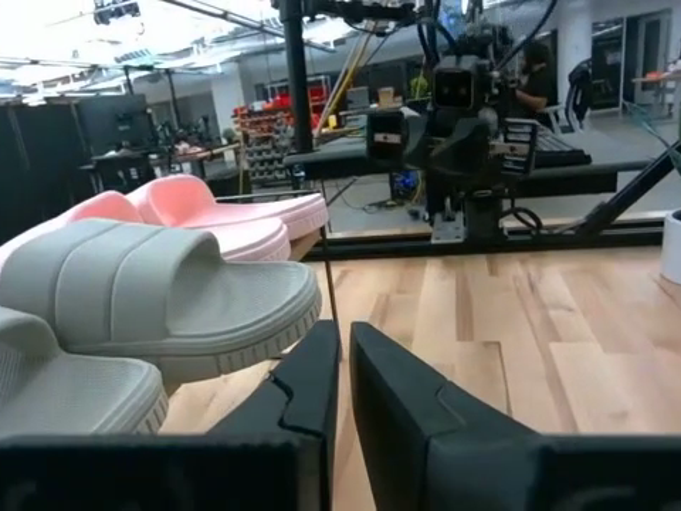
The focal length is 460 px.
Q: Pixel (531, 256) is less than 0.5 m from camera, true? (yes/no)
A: no
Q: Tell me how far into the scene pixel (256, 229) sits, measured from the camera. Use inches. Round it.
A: It's about 13 in away.
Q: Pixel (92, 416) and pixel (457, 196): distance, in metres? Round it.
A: It's about 0.73 m.
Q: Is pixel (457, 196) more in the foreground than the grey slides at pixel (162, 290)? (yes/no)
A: no
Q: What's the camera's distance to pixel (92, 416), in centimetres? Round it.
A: It's about 14 cm away.
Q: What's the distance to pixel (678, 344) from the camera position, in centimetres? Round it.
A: Estimated at 47 cm.
